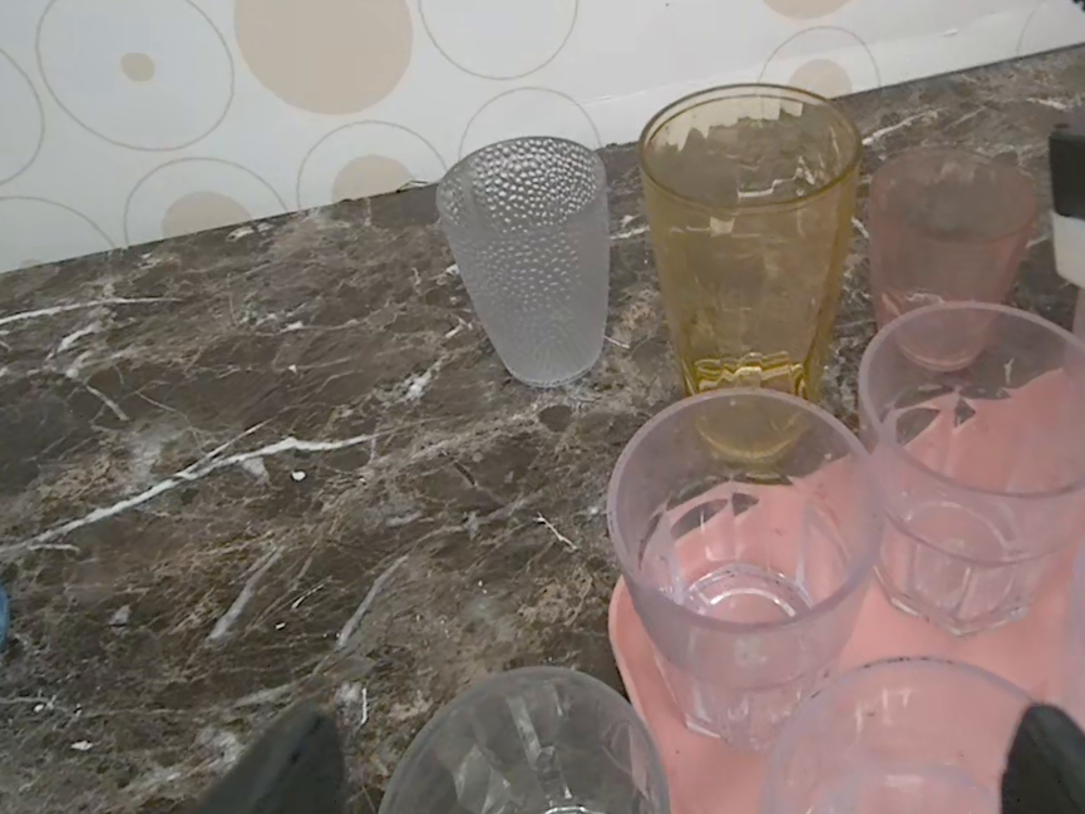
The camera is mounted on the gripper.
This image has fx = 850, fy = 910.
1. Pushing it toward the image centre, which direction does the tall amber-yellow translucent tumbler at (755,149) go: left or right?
left
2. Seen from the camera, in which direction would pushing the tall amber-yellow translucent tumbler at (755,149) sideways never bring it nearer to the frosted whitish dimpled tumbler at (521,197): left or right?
right
